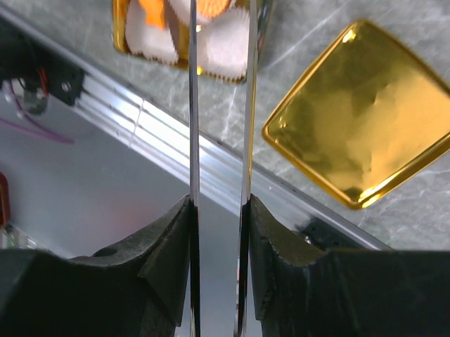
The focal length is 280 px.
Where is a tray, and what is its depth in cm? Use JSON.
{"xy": [361, 122], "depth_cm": 33.3}
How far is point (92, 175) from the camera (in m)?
0.511
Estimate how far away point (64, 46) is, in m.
0.413
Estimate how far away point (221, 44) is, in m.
0.336
